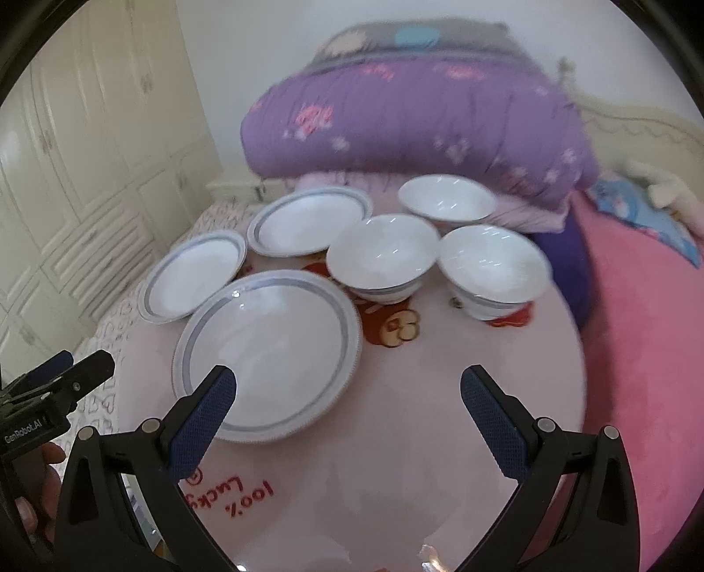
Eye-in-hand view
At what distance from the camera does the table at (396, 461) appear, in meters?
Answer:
Somewhere near 0.177 m.
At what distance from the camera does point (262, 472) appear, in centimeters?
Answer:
The camera is 18.1 cm from point (262, 472).
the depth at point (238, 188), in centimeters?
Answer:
I'd estimate 140.8 cm.
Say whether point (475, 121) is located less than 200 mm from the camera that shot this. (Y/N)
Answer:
N
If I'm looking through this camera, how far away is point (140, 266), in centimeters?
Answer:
Roughly 146.1 cm from the viewpoint.
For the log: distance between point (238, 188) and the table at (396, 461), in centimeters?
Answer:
My estimate is 157.0 cm.
